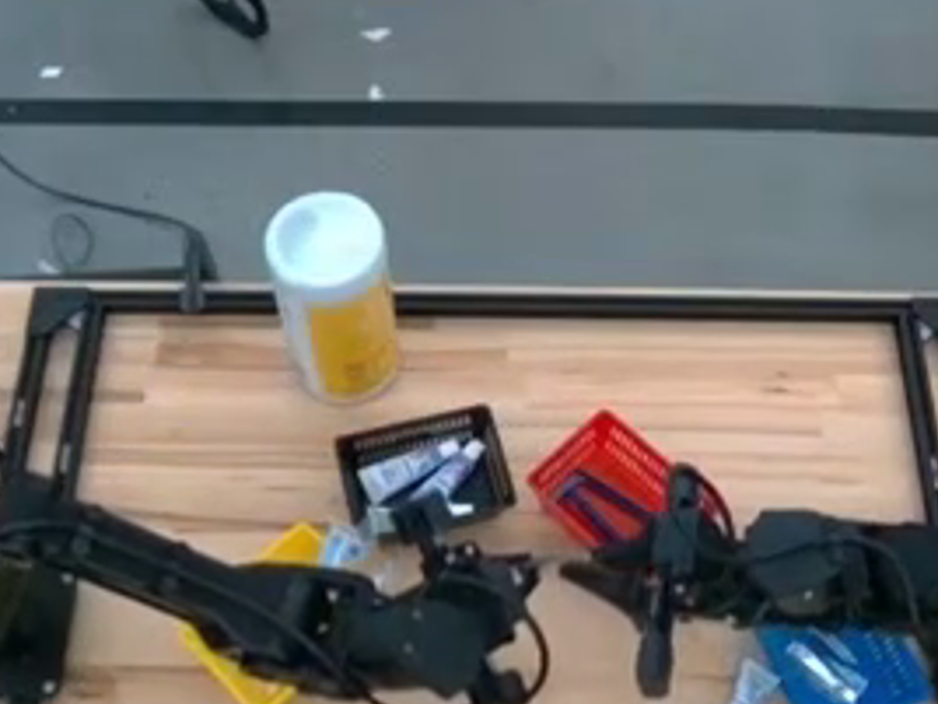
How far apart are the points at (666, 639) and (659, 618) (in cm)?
2.3
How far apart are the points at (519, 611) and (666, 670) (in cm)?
11.5
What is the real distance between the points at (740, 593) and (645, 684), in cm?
9.7
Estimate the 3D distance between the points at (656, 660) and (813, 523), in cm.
15.1
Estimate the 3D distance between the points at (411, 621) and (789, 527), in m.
0.26
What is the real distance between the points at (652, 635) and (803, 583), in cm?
12.6
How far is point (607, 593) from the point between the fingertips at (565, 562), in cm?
4.2
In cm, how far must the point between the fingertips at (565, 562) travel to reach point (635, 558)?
5.6
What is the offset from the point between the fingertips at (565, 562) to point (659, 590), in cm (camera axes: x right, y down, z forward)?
7.0, 1.9, -3.5
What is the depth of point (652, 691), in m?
0.83
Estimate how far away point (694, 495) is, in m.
0.88
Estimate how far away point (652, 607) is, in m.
0.85
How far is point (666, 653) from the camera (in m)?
0.81
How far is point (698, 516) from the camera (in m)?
0.80
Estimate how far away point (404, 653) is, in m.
0.72
